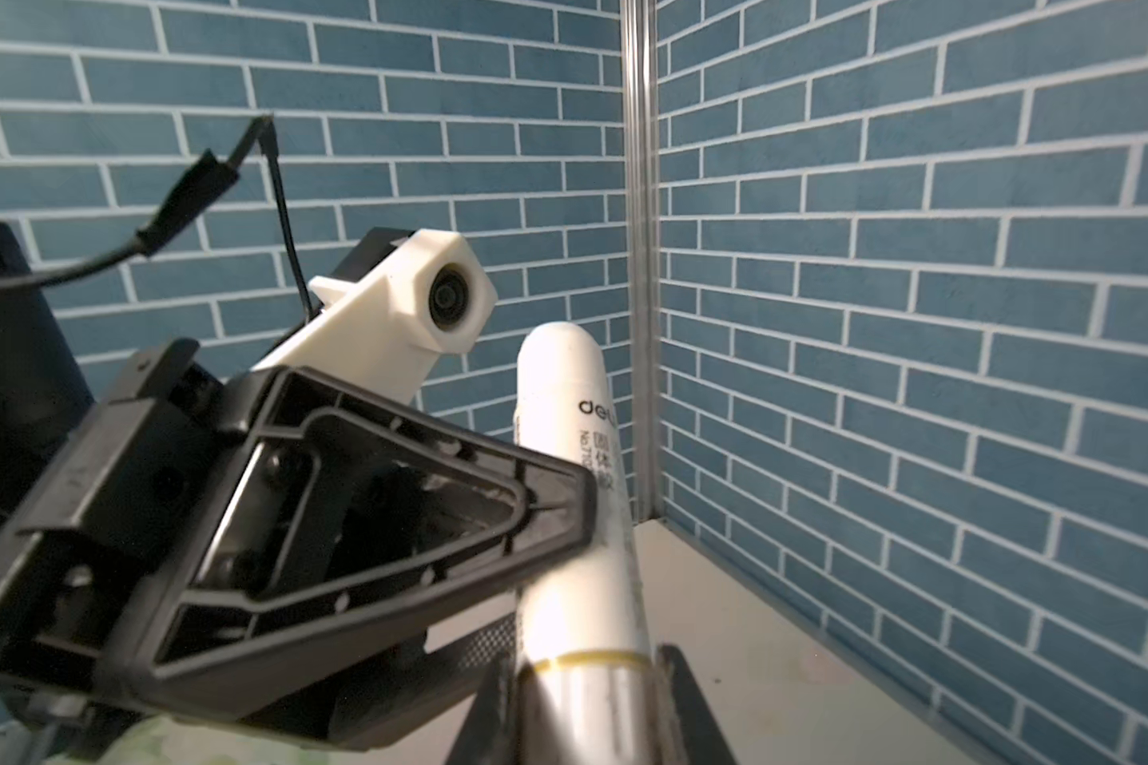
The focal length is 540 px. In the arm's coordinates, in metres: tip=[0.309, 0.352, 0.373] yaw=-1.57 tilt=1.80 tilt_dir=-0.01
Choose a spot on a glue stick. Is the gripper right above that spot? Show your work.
Glue stick: at (583, 605)
Spot straight below the gripper: (575, 677)
Gap right in the picture ~ 0.002 m
Gap up in the picture ~ 0.003 m
Picture right, in the arm's axes = (cos(yaw), sin(yaw)) = (cos(-1.57), sin(-1.57)) = (0.001, -1.000)
Picture up, in the arm's axes = (-sin(yaw), cos(yaw)) = (1.000, 0.001)
Move = gap right * picture right + gap up * picture up = 0.002 * (0.001, -1.000) + 0.003 * (1.000, 0.001) = (0.003, -0.002) m
Goal = tip + move = (0.309, 0.352) + (0.003, -0.002) = (0.312, 0.350) m
Length of the move = sqrt(0.003**2 + (-0.002)**2) = 0.004 m
Lined up (within 0.02 m)? 0.004 < 0.02, so yes
